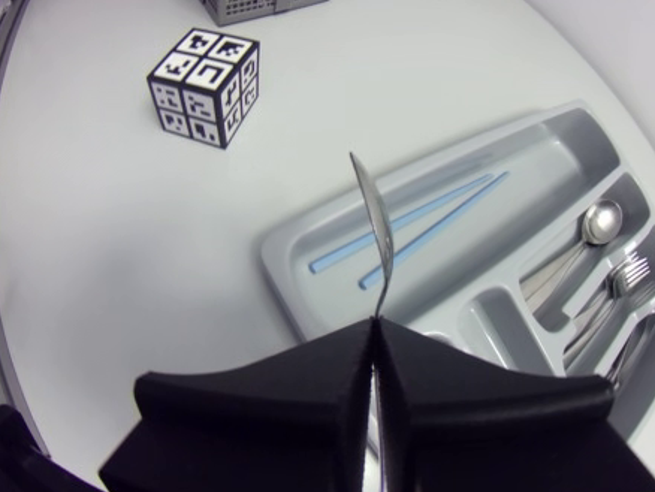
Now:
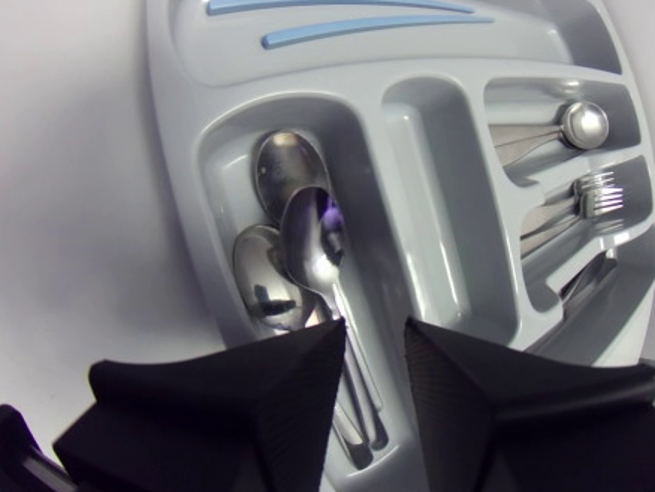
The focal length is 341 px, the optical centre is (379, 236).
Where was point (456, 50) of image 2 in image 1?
[489, 222]
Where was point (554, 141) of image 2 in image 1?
[580, 254]
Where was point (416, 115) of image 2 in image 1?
[478, 305]
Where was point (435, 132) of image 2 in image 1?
[493, 313]
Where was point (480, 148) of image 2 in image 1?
[525, 321]
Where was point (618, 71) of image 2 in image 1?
[618, 163]
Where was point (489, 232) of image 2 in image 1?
[543, 367]
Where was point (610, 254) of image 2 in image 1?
[651, 311]
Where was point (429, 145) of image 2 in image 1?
[491, 321]
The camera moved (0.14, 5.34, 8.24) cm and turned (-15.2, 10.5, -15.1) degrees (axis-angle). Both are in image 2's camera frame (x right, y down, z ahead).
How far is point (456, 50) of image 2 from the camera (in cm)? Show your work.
Same point in image 1: (489, 222)
Lens distortion: too large to triangulate
Depth by eye ≈ 19.1 cm
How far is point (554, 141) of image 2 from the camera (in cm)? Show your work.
Same point in image 1: (580, 254)
Lens distortion: too large to triangulate
Depth by eye ≈ 23.4 cm
